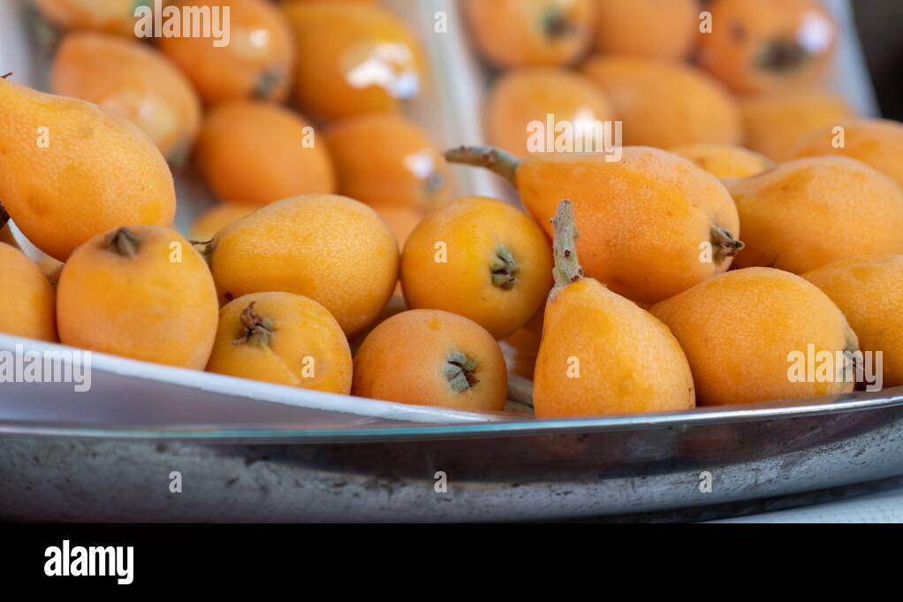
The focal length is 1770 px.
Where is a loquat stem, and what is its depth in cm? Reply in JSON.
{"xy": [565, 248], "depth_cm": 35.6}
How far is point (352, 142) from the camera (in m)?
0.53
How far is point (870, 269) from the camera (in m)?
0.37
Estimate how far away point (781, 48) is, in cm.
60.6
